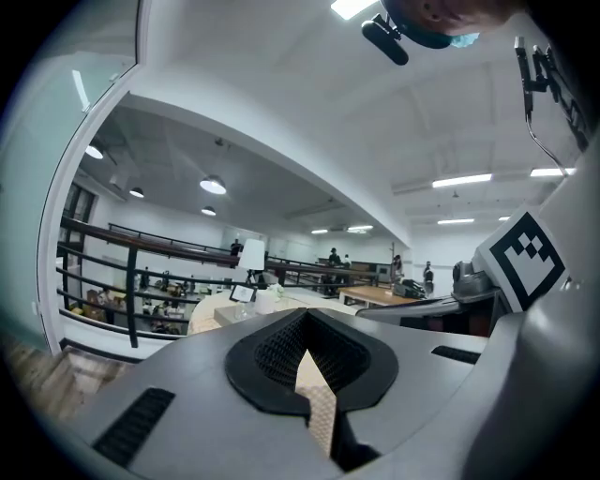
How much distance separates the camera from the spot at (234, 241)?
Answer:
roughly 207.9 inches
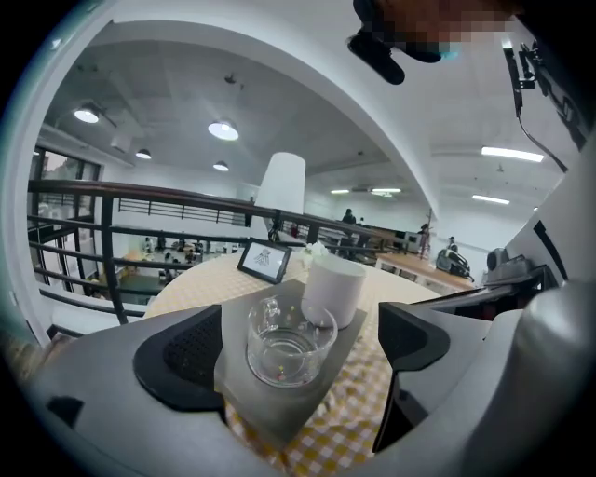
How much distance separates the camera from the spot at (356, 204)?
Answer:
roughly 226.9 inches
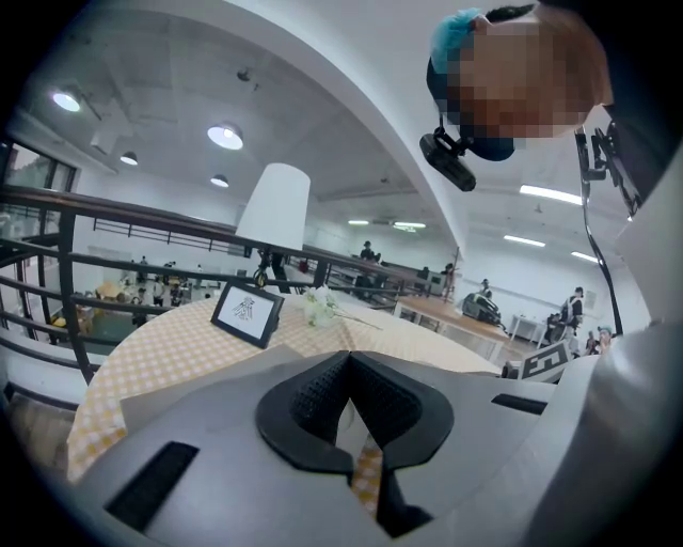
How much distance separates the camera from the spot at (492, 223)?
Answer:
roughly 153.5 inches
